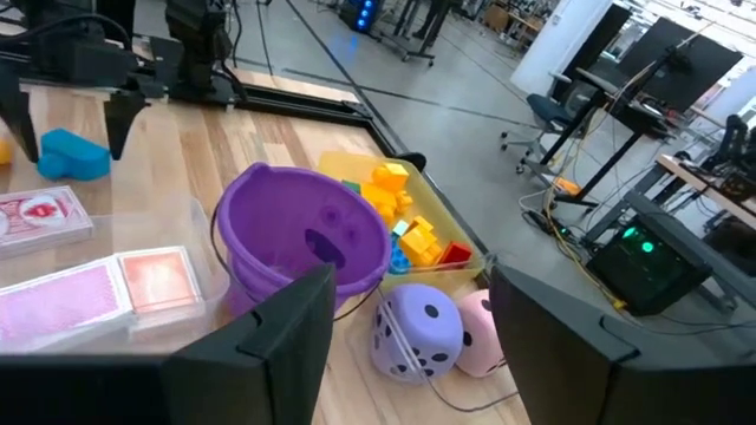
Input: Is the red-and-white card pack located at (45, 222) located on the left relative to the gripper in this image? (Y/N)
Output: Y.
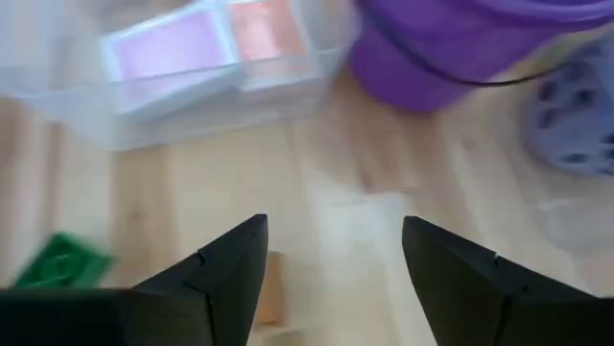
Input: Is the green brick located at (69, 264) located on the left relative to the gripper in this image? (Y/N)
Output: Y.
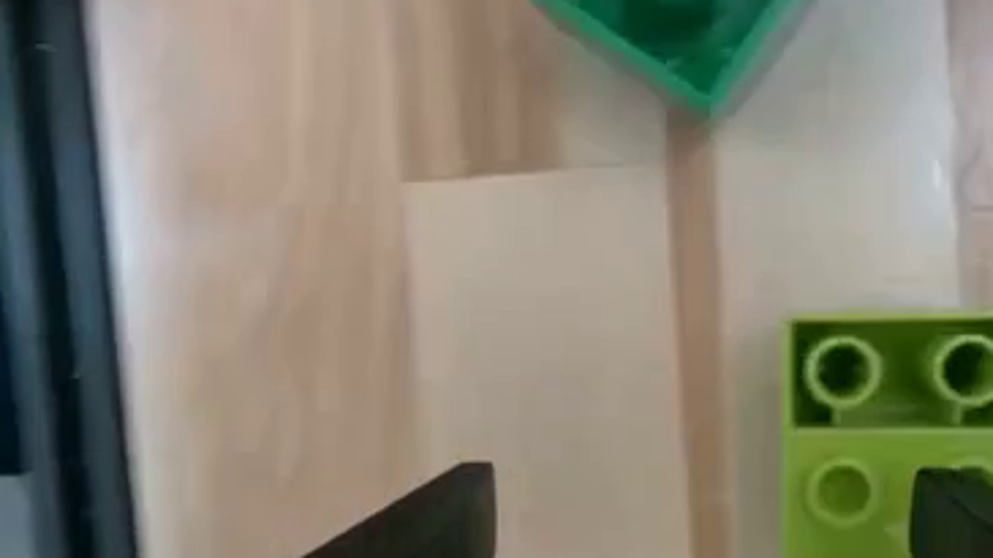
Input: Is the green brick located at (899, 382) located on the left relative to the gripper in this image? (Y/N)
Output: N.
